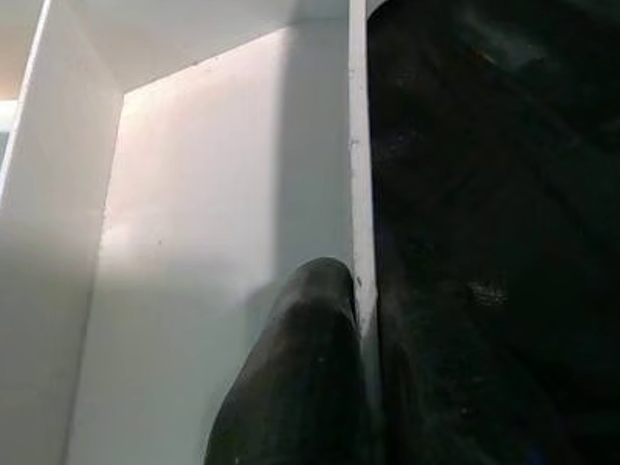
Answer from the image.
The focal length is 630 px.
Query: Estimate how far from the lens the spot at pixel x=467, y=372 is. Answer in mm. Digits only.
Result: 66
Query: Estimate how far from the lens the spot at pixel x=471, y=219 is. Answer in mm. Digits only.
Result: 107
Query: Estimate how far from the lens the spot at pixel x=448, y=182 is. Answer in mm. Digits only.
Result: 112
Query: Estimate how far from the lens the spot at pixel x=295, y=254 is. Answer in mm. Digits only.
Result: 118
Query: Estimate how far from the lens the spot at pixel x=214, y=444 is. Answer in mm. Digits only.
Result: 65
Query: Estimate how far from the lens the spot at pixel x=174, y=422 is. Answer in mm. Digits only.
Result: 110
